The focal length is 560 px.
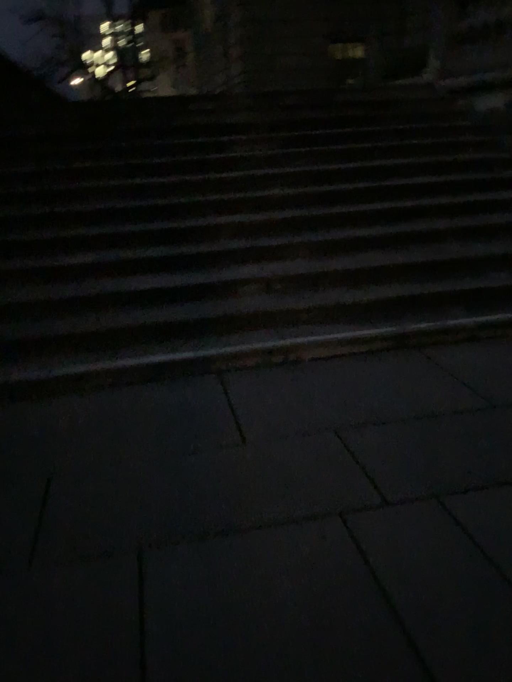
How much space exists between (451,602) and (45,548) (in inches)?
52.9

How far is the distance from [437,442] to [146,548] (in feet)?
4.50

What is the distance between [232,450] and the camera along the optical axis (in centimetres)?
255

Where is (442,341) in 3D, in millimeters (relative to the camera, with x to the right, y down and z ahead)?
(1245, 50, 3738)

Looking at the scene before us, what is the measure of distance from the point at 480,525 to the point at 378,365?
1529 millimetres

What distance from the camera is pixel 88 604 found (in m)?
1.72

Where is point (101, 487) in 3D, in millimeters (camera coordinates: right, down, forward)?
(-623, 625, 2287)

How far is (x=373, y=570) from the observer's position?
1.83 meters

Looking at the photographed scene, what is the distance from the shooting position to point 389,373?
3.34m

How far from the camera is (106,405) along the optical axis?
304cm

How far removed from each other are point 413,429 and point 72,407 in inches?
69.5

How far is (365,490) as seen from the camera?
88.0 inches

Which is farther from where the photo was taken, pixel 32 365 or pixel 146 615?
pixel 32 365

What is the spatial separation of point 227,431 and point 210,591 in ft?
3.30

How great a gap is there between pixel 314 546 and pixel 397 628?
40 cm

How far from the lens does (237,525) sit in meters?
2.06

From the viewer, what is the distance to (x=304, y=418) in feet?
9.28

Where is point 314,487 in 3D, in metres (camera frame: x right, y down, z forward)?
(0.24, 0.62, 2.26)

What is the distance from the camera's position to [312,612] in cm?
168
